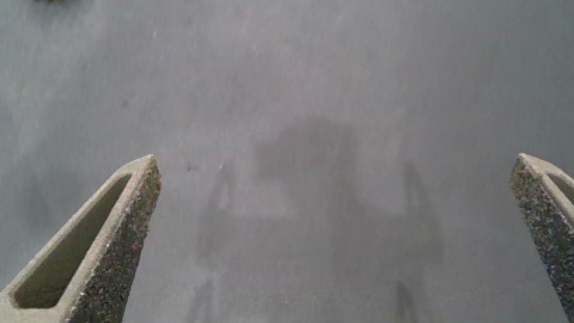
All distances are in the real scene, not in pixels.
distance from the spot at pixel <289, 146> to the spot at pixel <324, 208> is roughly 4.2 cm
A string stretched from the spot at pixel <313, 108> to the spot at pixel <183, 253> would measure 11.3 cm.
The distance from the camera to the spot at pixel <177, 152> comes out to 26.3 cm.
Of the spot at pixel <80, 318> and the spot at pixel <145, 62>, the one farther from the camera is the spot at pixel <145, 62>.
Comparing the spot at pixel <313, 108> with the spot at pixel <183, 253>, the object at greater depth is the spot at pixel <313, 108>.
